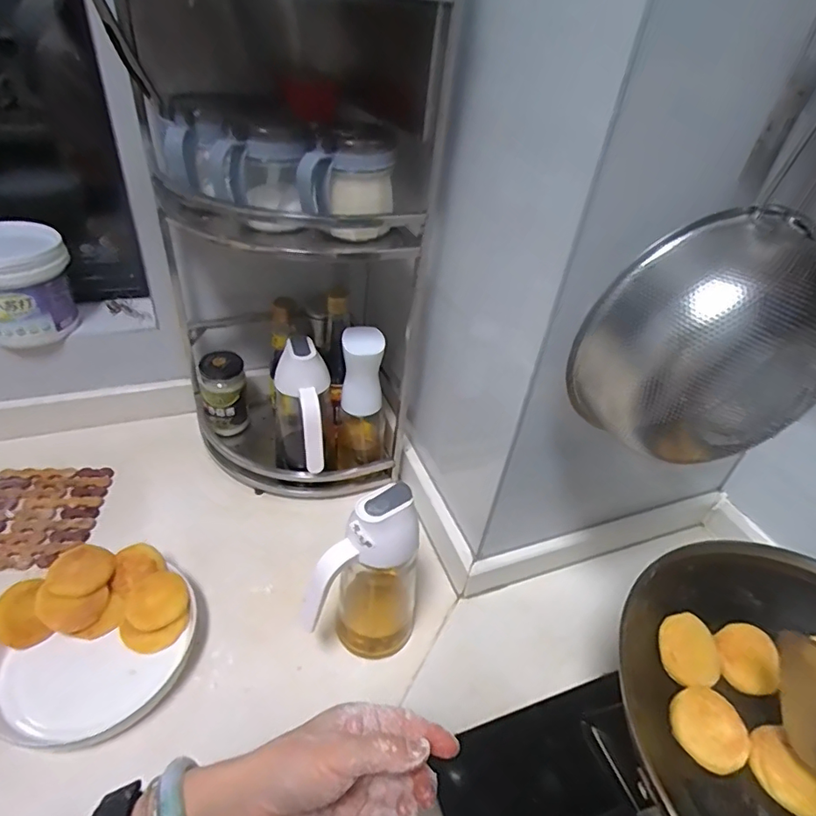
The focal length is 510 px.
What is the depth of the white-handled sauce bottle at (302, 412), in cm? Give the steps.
Opposite edges: (300, 334), (306, 471)
True span ≈ 17.2 cm
Apparent span = √((306 − 300)² + (471 − 334)²) = 137 px
Distance from the camera = focal length × true span ÷ apparent span = 510 × 17.2 ÷ 137 = 64.0 cm
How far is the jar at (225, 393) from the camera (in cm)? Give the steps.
Opposite edges: (219, 350), (226, 436)
True span ≈ 12.6 cm
Apparent span = √((226 − 219)² + (436 − 350)²) = 86 px
Distance from the camera = focal length × true span ÷ apparent span = 510 × 12.6 ÷ 86 = 74.7 cm
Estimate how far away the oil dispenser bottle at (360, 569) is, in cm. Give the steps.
Opposite edges: (391, 483), (376, 659)
True span ≈ 17.1 cm
Apparent span = √((391 − 376)² + (659 − 483)²) = 177 px
Distance from the camera = focal length × true span ÷ apparent span = 510 × 17.1 ÷ 177 = 49.3 cm
